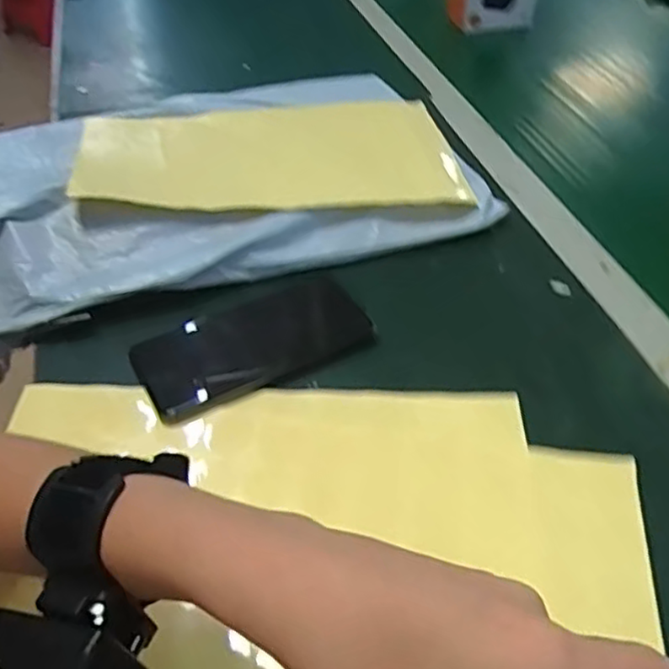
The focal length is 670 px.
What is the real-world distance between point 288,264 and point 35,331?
188 millimetres

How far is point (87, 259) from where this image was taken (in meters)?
0.496

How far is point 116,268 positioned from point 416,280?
0.224 m

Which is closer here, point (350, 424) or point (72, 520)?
point (72, 520)

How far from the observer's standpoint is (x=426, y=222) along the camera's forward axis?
0.547 meters

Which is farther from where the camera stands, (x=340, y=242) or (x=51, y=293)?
(x=340, y=242)

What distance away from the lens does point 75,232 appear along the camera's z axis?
507mm

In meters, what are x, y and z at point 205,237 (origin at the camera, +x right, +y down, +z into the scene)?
(-0.098, -0.074, 0.507)

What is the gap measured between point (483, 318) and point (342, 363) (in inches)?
4.58

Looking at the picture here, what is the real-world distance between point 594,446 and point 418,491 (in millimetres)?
110

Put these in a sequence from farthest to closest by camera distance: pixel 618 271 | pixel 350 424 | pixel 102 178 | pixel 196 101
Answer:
pixel 196 101 → pixel 102 178 → pixel 618 271 → pixel 350 424

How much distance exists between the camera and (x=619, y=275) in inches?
20.56

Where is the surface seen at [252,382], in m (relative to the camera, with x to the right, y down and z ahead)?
(-0.053, 0.031, 0.436)

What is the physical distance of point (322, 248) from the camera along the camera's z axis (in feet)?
1.720

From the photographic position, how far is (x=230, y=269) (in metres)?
0.505

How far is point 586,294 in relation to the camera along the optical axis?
501 millimetres

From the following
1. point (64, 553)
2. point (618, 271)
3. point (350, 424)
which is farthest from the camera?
point (618, 271)

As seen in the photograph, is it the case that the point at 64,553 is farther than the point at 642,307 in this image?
No

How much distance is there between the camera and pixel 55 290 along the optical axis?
0.479 m

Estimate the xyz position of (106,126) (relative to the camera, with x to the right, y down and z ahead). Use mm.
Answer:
(-205, -187, 605)

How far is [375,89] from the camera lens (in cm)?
70.7

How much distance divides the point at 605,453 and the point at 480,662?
0.242 m

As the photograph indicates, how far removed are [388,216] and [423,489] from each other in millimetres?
245
